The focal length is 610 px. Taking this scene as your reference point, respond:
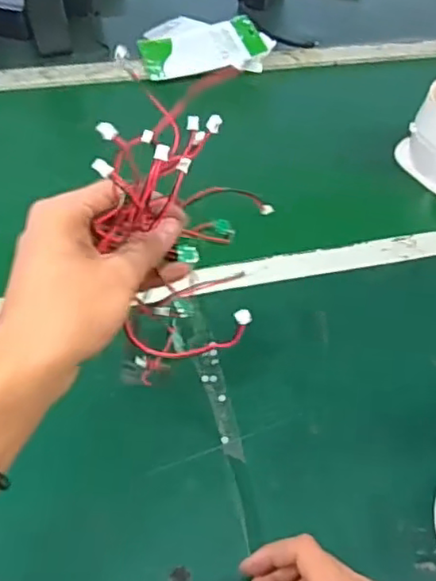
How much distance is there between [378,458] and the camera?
507 millimetres

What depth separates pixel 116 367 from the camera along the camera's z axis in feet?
1.675

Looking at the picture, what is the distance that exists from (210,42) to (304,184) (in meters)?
0.264

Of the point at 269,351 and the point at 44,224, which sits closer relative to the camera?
the point at 44,224

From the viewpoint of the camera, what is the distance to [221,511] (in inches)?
18.58

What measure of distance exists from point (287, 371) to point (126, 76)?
0.549m

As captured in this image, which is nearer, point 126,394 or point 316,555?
point 316,555

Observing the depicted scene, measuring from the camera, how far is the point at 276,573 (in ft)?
1.325

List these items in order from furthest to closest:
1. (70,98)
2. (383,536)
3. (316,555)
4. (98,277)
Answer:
(70,98)
(383,536)
(316,555)
(98,277)

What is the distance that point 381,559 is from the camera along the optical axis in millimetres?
457

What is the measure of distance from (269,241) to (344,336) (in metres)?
0.358

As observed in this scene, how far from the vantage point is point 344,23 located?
109.5 cm

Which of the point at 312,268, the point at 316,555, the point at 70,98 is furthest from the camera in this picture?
the point at 70,98

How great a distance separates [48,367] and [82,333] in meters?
0.022

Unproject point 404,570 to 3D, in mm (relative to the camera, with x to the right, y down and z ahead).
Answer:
(140, 209, 448)

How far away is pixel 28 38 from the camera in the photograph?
95.2cm

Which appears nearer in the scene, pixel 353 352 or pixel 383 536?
pixel 383 536

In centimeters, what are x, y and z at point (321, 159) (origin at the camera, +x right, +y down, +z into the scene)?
(15.3, -19.2, 88.2)

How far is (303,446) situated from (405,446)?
87 mm

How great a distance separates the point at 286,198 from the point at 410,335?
38.2 centimetres

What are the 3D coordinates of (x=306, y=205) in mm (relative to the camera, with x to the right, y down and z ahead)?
(134, -126, 896)

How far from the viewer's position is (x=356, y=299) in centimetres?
60.8

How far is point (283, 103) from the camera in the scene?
0.912m
